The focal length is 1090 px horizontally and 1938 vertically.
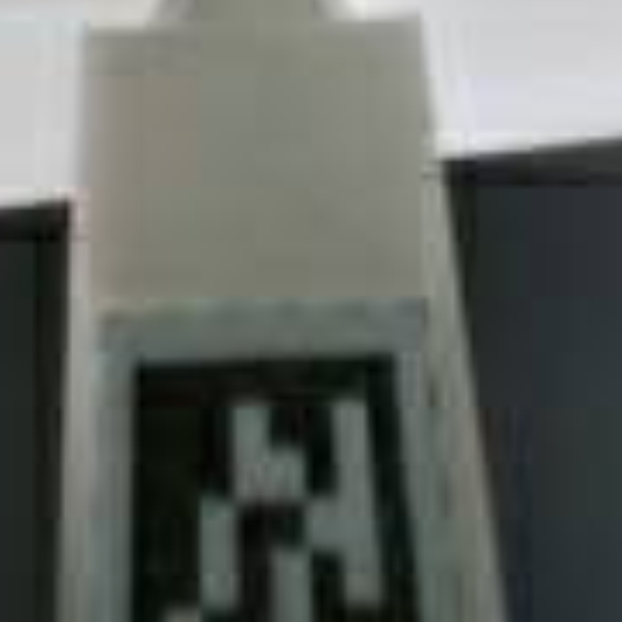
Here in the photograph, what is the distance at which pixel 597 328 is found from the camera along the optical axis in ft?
0.697

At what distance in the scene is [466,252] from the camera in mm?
203

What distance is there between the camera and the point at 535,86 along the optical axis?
0.495 ft

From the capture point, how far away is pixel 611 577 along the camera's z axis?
9.37 inches

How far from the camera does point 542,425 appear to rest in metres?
0.221

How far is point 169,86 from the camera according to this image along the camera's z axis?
0.276ft

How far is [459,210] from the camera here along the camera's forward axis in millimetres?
199

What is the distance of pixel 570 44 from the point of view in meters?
0.149

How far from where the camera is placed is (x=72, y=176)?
0.490 ft

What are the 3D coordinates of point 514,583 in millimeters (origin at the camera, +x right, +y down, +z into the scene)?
(43, 32, 236)
